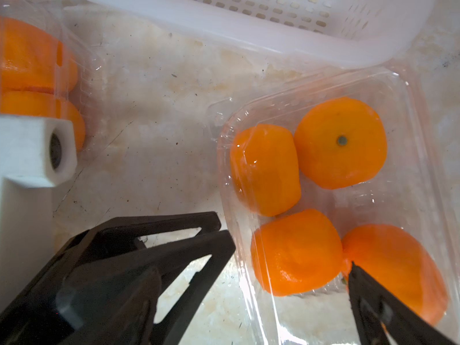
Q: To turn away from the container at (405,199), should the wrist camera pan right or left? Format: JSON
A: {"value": "left"}
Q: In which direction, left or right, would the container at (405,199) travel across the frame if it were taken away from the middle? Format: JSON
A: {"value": "right"}
